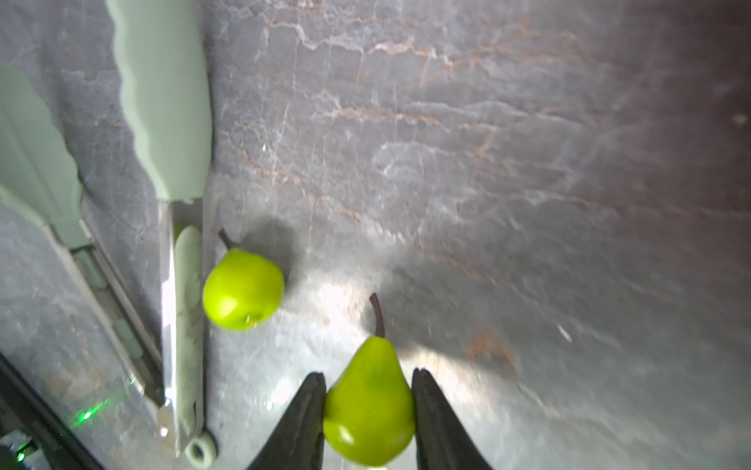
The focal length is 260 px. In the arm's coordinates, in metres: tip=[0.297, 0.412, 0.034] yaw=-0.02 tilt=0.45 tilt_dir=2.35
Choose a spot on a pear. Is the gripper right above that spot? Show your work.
Pear: at (369, 407)
Spot straight below the gripper: (370, 384)
Offset right in the image ≈ 0.005 m
Offset up in the image ≈ 0.005 m (measured in the arm's xy plane; from this camera angle, the point appears below the landing spot)
Image right, in the arm's axes = (cos(yaw), sin(yaw)) = (cos(-0.02), sin(-0.02)) = (1.000, -0.020)
Image up, in the arm's axes = (-sin(yaw), cos(yaw)) = (0.020, 1.000)
Move = offset right × image right + offset up × image up = 0.005 × (1.000, -0.020) + 0.005 × (0.020, 1.000) = (0.005, 0.005) m
Target = tip + move = (0.297, 0.412) + (0.005, 0.005) = (0.302, 0.417) m
Distance to move = √(0.005² + 0.005²) = 0.007 m
Lined up (within 0.02 m)? 0.007 < 0.02, so yes
